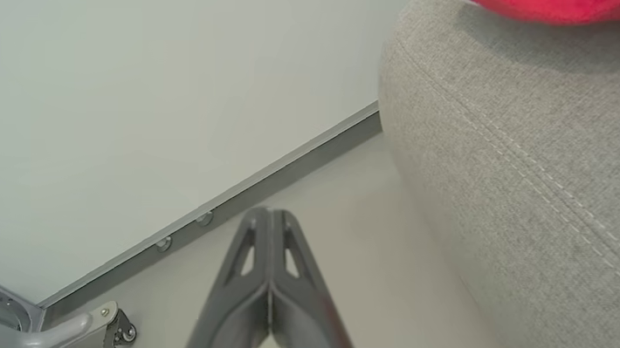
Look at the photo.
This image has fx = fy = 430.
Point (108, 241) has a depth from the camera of 30 in.
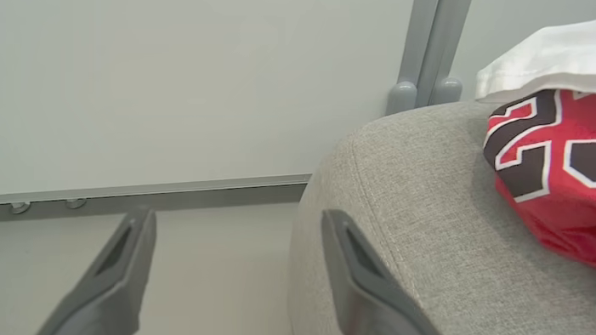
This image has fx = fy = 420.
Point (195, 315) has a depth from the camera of 22 in.
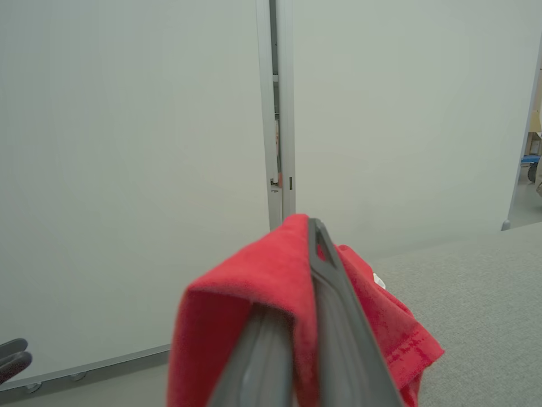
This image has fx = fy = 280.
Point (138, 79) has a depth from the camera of 23 in.
